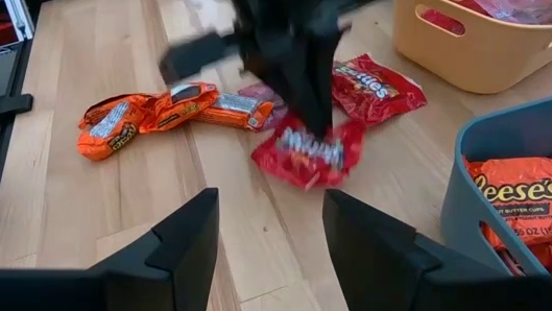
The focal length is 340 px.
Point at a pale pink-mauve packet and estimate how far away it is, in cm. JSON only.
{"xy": [257, 93], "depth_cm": 33.8}
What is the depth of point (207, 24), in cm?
44.3
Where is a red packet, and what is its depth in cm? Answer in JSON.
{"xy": [306, 161], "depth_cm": 25.2}
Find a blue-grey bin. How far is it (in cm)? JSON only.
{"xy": [528, 129], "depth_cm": 20.4}
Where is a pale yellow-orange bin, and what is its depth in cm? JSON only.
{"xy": [484, 60], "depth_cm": 26.7}
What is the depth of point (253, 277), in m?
0.228
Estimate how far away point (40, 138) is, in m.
0.347
